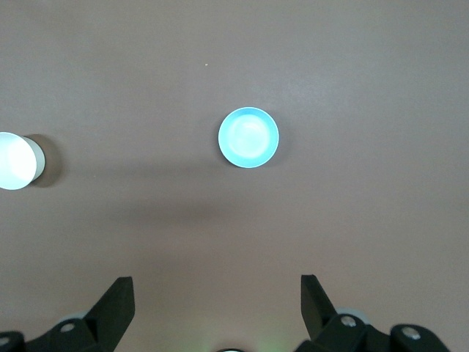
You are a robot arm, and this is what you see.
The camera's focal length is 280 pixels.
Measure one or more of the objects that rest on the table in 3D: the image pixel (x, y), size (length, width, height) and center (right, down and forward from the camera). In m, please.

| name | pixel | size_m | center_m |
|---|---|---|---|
| light blue bowl | [248, 137] | [0.120, 0.119, 0.023] | [0.029, -0.079, 0.591] |

